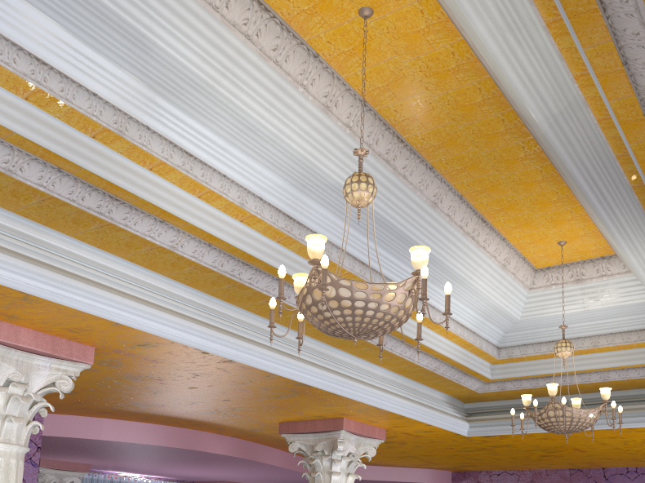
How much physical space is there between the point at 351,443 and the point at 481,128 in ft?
15.2

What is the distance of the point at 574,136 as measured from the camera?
16.2ft

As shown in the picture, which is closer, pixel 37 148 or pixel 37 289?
pixel 37 148

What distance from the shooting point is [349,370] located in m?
7.64

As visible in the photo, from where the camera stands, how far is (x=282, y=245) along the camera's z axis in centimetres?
587

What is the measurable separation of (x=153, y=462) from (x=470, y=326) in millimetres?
6558

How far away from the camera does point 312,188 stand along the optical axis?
18.8 ft

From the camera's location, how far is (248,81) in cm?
483

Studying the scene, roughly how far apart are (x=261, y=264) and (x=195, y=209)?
825mm

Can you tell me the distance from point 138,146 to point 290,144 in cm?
109

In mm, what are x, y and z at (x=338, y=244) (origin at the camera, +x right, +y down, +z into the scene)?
(140, 34, 6314)

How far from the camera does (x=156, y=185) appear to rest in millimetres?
4912

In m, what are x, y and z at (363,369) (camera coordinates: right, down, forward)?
(0.48, 1.47, 8.11)

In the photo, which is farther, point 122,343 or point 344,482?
point 344,482

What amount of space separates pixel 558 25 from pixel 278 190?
8.54ft

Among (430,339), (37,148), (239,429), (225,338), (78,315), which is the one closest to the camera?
(37,148)

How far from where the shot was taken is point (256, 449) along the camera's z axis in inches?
439

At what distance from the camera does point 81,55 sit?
4.32 meters

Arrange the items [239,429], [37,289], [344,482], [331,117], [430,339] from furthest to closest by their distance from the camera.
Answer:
[239,429] → [344,482] → [430,339] → [331,117] → [37,289]

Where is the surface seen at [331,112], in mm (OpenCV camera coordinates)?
(64, -886, 5384)

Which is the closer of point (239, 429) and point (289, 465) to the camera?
point (239, 429)

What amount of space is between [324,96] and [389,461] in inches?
369

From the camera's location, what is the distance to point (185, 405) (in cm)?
820
